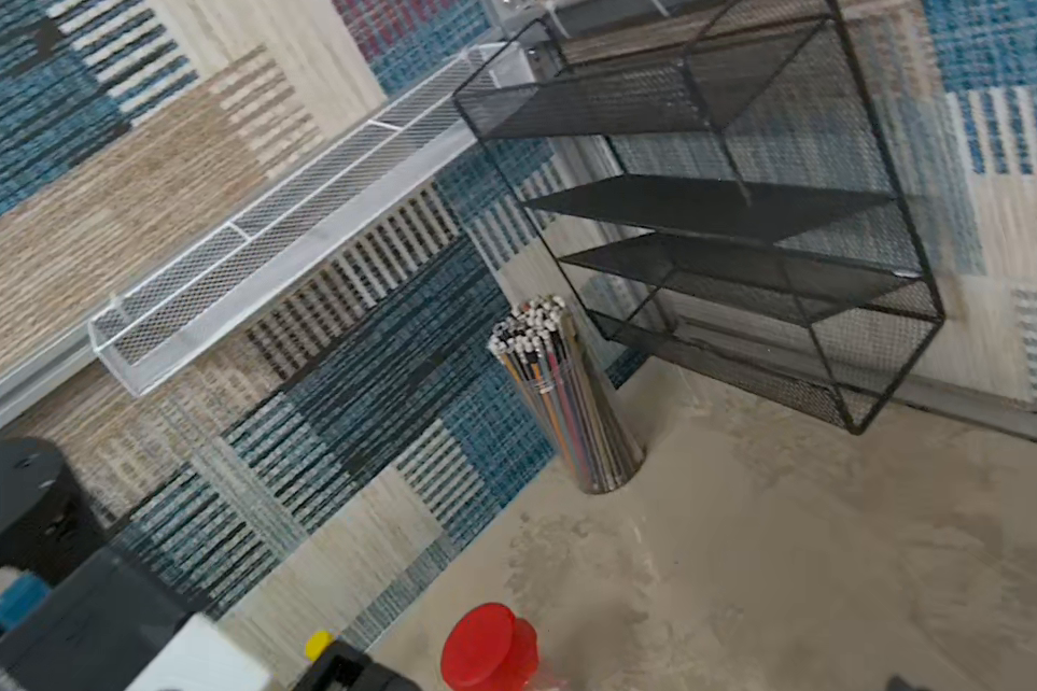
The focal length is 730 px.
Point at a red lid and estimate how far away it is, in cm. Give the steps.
Location: (492, 647)
Edge pixels: (451, 633), (524, 687)
Span in the image = sqrt((524 - 451)^2 + (687 - 633)^2) = 91 px
Physical span ≈ 6.6 cm
Depth = focal length * physical span / span in the image = 730 * 6.6 / 91 = 52.9 cm
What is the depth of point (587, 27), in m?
0.644
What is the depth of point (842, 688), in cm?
48.5
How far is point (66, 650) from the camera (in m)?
0.135
